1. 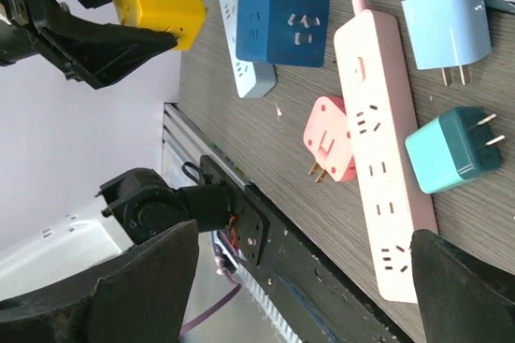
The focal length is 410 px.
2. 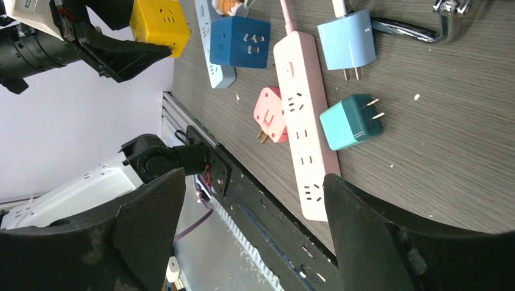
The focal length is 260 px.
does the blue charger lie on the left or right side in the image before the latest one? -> right
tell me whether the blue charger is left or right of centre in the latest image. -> right
